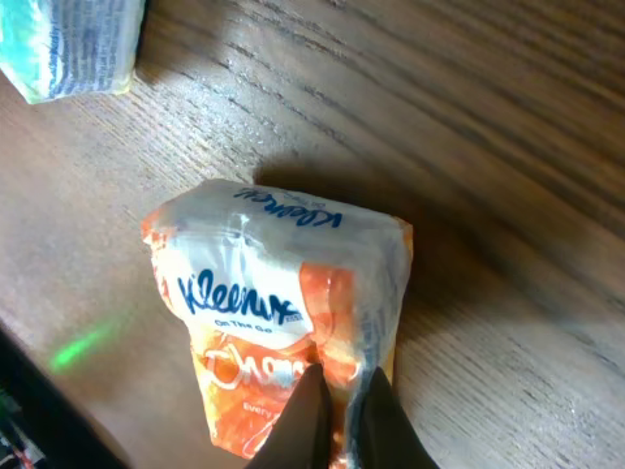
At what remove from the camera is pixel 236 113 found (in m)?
0.102

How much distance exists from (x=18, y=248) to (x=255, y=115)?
20.3 centimetres

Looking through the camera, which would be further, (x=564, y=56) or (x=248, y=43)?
(x=248, y=43)

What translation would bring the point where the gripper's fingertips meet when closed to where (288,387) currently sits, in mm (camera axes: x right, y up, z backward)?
(-12, 1, 0)

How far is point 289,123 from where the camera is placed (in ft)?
0.308

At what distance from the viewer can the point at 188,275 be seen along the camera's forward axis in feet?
0.293

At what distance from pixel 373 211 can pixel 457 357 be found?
3.9 cm

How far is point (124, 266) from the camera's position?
172mm

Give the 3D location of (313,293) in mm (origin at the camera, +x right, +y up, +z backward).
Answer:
(0, -11, -76)

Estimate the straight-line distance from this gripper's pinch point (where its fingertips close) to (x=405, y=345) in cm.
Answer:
1.8

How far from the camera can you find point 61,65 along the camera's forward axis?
0.095 metres

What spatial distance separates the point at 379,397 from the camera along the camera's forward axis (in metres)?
0.075

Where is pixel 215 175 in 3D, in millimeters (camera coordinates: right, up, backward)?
(-26, 16, -116)

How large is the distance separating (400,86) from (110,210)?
124mm

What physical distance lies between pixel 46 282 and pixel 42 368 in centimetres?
12.8

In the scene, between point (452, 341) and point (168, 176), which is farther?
point (168, 176)

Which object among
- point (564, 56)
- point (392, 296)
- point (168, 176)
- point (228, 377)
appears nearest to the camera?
point (564, 56)

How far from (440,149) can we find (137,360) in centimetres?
18.3

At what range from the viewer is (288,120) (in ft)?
0.308

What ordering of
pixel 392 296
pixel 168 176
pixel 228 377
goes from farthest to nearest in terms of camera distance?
pixel 168 176
pixel 228 377
pixel 392 296

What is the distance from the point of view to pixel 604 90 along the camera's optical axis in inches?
2.26

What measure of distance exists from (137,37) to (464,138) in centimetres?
8.0

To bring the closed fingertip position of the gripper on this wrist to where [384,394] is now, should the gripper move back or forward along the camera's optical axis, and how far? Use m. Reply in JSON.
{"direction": "back", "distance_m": 0.019}

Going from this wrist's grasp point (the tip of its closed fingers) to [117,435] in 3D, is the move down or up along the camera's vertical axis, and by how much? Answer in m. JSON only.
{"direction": "down", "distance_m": 0.096}

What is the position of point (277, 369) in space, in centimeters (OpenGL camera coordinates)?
(-0.7, -3.0, -9.3)

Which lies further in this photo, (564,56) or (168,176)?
(168,176)

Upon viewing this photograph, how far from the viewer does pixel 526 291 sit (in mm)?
77
